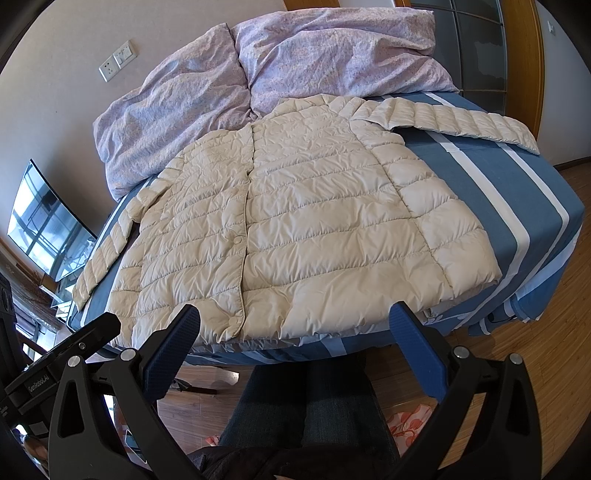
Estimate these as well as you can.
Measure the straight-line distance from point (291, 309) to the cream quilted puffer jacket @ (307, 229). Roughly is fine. ~9 centimeters
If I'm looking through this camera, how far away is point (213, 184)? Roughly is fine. ~36 centimeters
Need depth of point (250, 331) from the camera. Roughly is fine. ~19 centimeters
